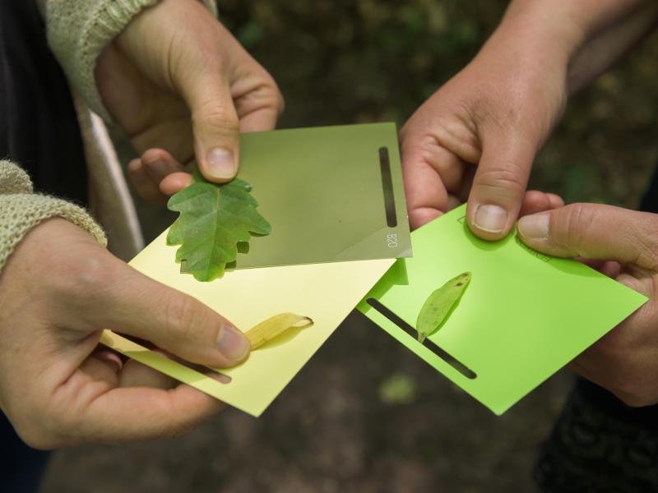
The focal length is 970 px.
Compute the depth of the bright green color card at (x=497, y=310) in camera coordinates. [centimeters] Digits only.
46.8
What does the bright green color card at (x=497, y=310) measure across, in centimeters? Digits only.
8.2
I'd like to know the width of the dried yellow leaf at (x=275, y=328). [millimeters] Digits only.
9
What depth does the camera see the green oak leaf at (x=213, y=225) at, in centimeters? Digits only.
48.4
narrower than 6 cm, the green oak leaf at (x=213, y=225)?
yes
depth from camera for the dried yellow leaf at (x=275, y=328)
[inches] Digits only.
17.6
